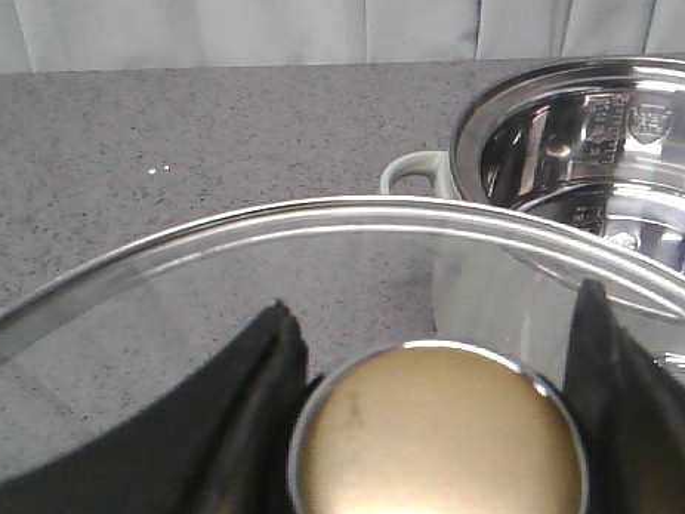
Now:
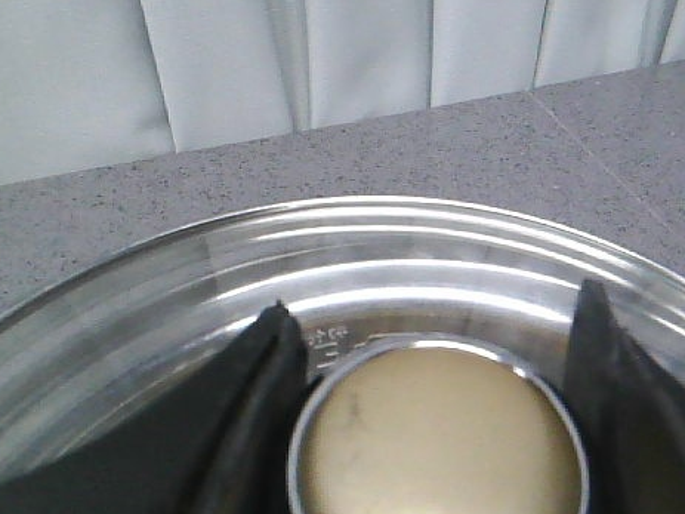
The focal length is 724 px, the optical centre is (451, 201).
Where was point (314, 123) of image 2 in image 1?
[564, 54]
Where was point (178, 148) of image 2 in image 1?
[478, 57]
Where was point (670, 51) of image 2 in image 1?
out of view
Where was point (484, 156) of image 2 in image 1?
hidden
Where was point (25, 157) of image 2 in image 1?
[394, 49]
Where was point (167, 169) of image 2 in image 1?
[472, 68]
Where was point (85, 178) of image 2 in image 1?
[424, 67]
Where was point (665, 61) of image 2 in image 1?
out of view
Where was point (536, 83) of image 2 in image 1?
out of view
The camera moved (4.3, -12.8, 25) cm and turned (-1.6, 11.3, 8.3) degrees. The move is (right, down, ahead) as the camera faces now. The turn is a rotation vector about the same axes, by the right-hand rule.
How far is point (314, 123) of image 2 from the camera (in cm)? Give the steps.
Match in image 1: (564, 54)
Lens distortion: small
Without the rotation = (564, 54) rotated by (1.6, -11.3, -8.3) degrees = (397, 30)
Parallax in y = 30 - 123 = -93 px
Pixels from centre = 30 - 201 = -171 px
Depth = (focal length · move down - pixels from centre · move ahead) / parallax = (724 · (-12.8) - (-171) · 25) / (-93) = (-9267.2 - (-4275)) / (-93) = -4992.2 / (-93) = 53.7 cm
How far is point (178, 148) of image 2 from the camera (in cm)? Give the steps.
Match in image 1: (478, 57)
Lens distortion: small
Without the rotation = (478, 57) rotated by (1.6, -11.3, -8.3) degrees = (311, 42)
Parallax in x = 311 - 178 = 133 px
Pixels from centre = 311 - 451 = -140 px
Depth = (focal length · move right - pixels from centre · move ahead) / parallax = (724 · 4.3 - (-140) · 25) / 133 = (3113.2 - (-3500)) / 133 = 6613.2 / 133 = 49.7 cm
